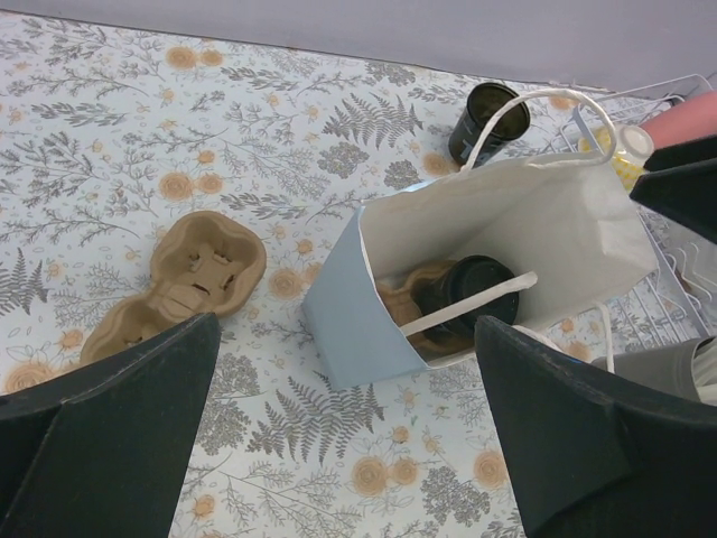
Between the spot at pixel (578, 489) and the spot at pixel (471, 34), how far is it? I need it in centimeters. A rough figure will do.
73
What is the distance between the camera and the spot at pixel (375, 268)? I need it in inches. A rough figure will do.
19
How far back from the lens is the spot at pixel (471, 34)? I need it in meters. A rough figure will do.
0.67
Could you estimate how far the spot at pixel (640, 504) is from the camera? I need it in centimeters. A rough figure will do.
7
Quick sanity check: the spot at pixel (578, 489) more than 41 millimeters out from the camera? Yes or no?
yes
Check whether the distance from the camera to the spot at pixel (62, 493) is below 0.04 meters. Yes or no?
no
